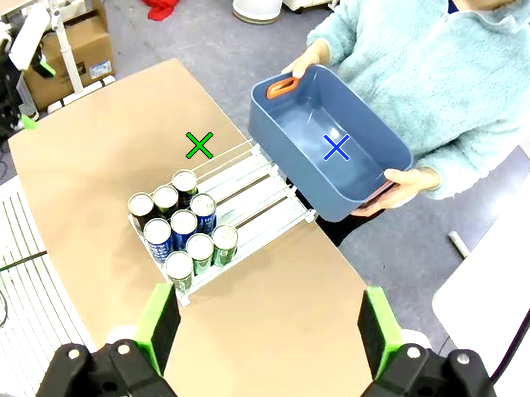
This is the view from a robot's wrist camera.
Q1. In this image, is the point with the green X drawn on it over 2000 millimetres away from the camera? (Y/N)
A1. N.

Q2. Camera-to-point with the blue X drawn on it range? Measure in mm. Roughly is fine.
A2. Somewhere near 687 millimetres.

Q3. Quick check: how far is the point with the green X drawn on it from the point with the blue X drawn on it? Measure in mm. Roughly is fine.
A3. Around 381 millimetres.

